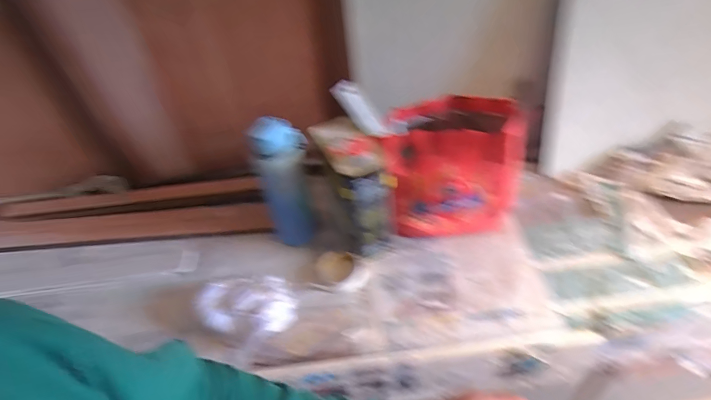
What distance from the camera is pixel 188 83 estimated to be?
98.3 centimetres

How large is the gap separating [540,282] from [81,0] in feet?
3.241

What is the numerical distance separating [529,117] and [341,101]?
1.562ft

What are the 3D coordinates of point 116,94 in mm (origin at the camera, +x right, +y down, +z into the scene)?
(-583, -257, 958)

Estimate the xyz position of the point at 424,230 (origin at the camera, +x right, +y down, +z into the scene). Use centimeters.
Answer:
(15.3, 6.9, 87.5)

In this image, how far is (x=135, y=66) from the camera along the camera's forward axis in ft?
2.904

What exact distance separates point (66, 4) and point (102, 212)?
21.13 inches

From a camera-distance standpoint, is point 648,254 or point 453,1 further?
point 453,1

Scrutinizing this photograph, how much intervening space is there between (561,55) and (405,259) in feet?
1.757

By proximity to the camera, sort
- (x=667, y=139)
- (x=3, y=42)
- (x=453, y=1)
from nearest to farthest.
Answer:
1. (x=3, y=42)
2. (x=667, y=139)
3. (x=453, y=1)

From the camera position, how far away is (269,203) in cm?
103.1

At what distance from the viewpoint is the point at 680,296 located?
2.369 feet

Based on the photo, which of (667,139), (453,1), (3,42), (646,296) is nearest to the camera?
(646,296)

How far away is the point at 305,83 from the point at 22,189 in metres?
0.906

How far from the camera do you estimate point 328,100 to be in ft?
3.847

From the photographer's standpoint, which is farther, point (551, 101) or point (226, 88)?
point (226, 88)

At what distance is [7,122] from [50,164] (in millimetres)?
148

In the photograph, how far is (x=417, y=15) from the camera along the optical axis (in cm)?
107.0

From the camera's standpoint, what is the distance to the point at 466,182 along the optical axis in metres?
0.758

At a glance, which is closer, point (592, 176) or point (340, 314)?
point (340, 314)

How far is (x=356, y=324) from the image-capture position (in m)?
0.749

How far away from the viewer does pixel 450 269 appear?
2.680ft

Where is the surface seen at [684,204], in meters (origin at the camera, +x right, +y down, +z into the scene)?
(0.722, 0.011, 0.862)
